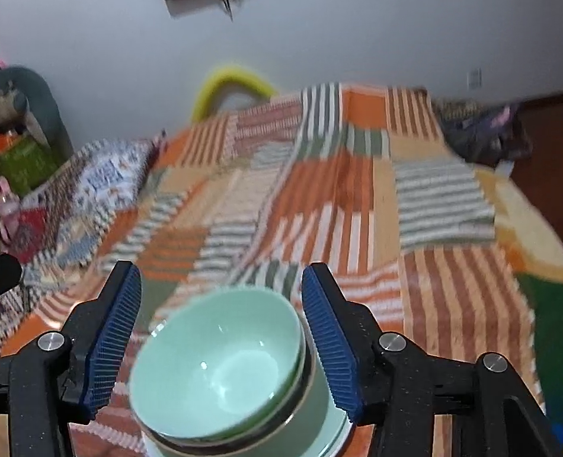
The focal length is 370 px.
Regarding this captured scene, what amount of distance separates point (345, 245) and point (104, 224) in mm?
593

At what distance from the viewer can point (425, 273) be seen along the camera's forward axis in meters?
0.37

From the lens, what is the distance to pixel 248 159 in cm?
77.2

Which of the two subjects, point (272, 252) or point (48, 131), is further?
point (48, 131)

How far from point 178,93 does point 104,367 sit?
1.74 metres

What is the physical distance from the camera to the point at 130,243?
0.61 m

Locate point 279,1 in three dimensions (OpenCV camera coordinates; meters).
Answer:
(0.024, -0.985, 1.390)

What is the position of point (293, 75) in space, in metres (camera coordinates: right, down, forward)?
(0.072, -0.706, 1.609)

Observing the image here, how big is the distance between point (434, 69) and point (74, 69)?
1.82 meters

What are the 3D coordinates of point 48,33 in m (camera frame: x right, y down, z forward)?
(-1.130, -0.953, 1.350)

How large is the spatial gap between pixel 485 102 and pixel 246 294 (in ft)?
6.53

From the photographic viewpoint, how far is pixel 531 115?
5.605 feet

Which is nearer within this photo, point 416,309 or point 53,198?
point 416,309

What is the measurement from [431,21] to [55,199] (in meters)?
1.77

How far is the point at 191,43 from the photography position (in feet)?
4.85

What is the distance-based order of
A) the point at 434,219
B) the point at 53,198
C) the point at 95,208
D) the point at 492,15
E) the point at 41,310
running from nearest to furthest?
the point at 434,219 → the point at 41,310 → the point at 95,208 → the point at 53,198 → the point at 492,15

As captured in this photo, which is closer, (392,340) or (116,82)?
(392,340)

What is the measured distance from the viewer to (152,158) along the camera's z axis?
0.98 metres

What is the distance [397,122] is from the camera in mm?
772

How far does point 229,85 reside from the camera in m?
1.60

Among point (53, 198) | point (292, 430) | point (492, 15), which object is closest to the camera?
point (292, 430)

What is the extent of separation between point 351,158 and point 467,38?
1461 mm

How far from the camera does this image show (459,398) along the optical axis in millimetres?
74
